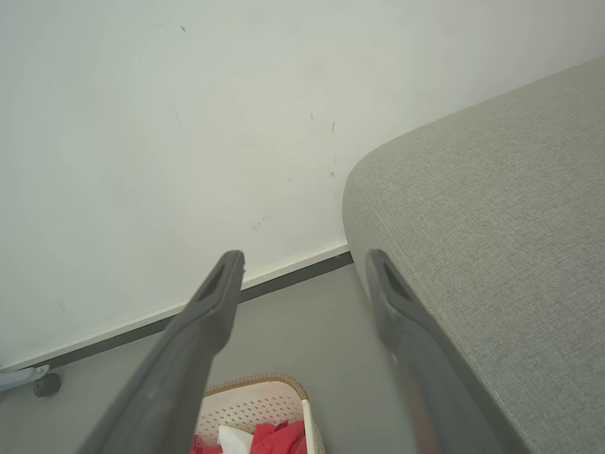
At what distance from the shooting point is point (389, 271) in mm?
98

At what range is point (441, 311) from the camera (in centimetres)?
24.4

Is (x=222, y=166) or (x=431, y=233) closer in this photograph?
(x=431, y=233)

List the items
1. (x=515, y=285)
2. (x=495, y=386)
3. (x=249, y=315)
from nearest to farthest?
(x=495, y=386)
(x=515, y=285)
(x=249, y=315)

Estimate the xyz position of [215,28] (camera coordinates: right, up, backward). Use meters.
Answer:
(-0.140, 0.319, -0.515)

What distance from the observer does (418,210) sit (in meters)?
0.32

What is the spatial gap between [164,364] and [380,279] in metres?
0.06

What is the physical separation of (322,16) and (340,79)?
9.9 cm

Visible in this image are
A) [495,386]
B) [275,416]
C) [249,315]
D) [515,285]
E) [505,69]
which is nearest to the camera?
[495,386]

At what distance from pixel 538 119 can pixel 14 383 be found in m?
1.26

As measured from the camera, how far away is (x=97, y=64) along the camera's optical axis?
526 mm

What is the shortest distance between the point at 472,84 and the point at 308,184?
36.9cm

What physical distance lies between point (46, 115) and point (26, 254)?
1.101 feet

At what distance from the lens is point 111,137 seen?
1.916ft

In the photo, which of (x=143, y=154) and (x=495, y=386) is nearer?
(x=495, y=386)

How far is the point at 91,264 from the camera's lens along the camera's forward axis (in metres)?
0.71

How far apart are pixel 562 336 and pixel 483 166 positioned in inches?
7.82

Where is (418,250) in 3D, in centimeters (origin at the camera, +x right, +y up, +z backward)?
(11.2, -2.3, -29.3)

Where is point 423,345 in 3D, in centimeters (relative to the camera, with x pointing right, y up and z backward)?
(2.9, -2.8, -7.0)

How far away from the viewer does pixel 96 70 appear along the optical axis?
0.53 m

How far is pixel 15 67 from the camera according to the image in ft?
1.69

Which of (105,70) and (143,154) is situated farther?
(143,154)

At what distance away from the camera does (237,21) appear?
0.51 metres
